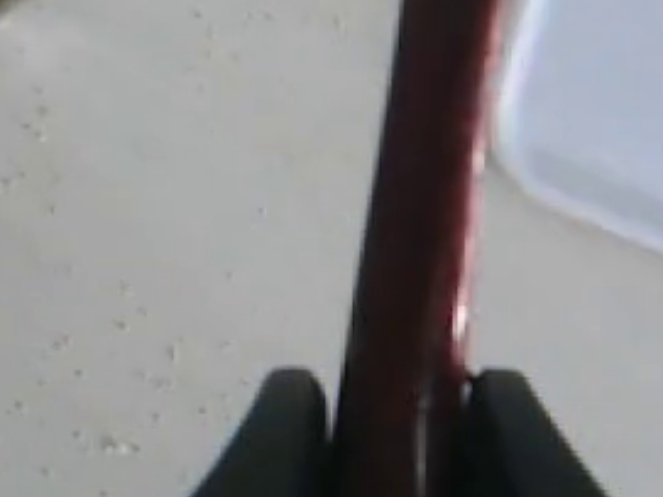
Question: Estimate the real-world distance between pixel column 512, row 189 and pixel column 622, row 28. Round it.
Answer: 7 cm.

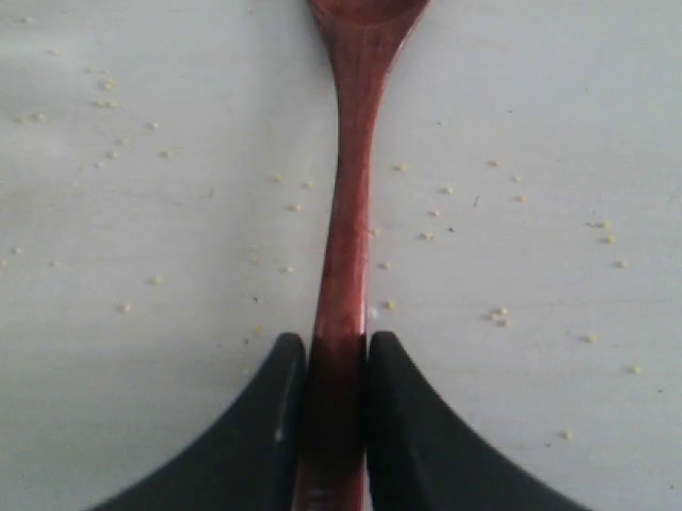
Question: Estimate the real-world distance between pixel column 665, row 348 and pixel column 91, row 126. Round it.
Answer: 16 cm.

